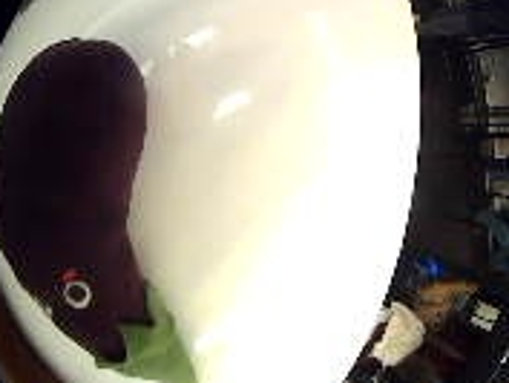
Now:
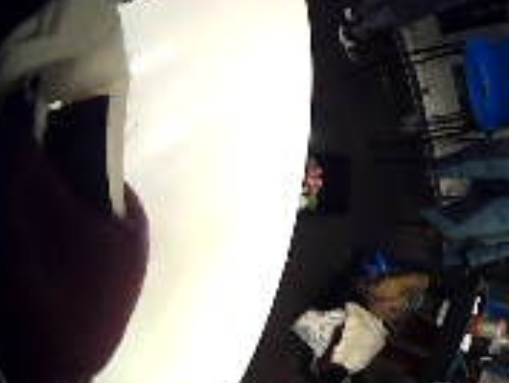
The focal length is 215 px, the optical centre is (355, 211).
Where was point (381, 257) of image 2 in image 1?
[432, 259]
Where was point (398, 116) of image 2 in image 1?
[457, 106]
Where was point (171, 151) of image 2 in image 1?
[253, 223]
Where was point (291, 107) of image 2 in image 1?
[403, 145]
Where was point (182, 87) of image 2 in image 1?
[260, 124]
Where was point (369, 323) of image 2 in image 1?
[412, 324]
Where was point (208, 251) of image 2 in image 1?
[302, 328]
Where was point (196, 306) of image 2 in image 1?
[285, 375]
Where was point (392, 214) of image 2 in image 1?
[444, 210]
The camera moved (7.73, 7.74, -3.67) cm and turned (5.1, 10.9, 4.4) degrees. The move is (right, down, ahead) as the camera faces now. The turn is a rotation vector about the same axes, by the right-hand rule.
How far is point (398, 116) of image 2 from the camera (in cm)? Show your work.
In image 1: (457, 106)
Lens distortion: too large to triangulate
Estimated depth ≈ 176.9 cm
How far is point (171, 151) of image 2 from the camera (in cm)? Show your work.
In image 1: (253, 223)
Lens distortion: too large to triangulate
Estimated depth ≈ 14.9 cm
